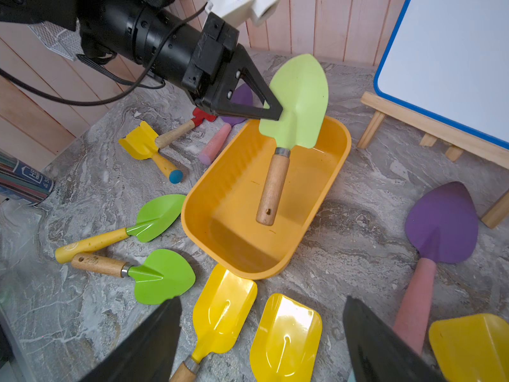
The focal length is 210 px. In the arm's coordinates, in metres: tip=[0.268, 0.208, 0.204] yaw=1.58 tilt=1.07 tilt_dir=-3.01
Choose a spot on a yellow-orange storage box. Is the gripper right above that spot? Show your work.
Yellow-orange storage box: at (222, 175)
Spot straight below the gripper: (297, 331)
Error right in the image ≈ -0.099 m
Error up in the image ≈ 0.193 m
Image right, in the arm's axes = (cos(yaw), sin(yaw)) = (cos(1.58), sin(1.58)) = (-0.009, 1.000)
Image up, in the arm's axes = (-sin(yaw), cos(yaw)) = (-1.000, -0.009)
Move = error right · image right + error up · image up = -0.099 · (-0.009, 1.000) + 0.193 · (-1.000, -0.009) = (-0.192, -0.101) m
New position = tip + move = (0.268, 0.208) + (-0.192, -0.101) = (0.076, 0.107) m
Length of the move = √((-0.192)² + (-0.101)²) = 0.217 m
Lined up (within 0.02 m)? 0.217 ≥ 0.02, so no
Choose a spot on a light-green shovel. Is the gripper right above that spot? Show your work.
Light-green shovel: at (296, 99)
Spot straight below the gripper: (297, 331)
Error right in the image ≈ 0.025 m
Error up in the image ≈ 0.213 m
Image right, in the arm's axes = (cos(yaw), sin(yaw)) = (cos(1.58), sin(1.58)) = (-0.009, 1.000)
Image up, in the arm's axes = (-sin(yaw), cos(yaw)) = (-1.000, -0.009)
Move = error right · image right + error up · image up = 0.025 · (-0.009, 1.000) + 0.213 · (-1.000, -0.009) = (-0.213, 0.023) m
New position = tip + move = (0.268, 0.208) + (-0.213, 0.023) = (0.055, 0.231) m
Length of the move = √((-0.213)² + 0.023²) = 0.214 m
Lined up (within 0.02 m)? 0.214 ≥ 0.02, so no
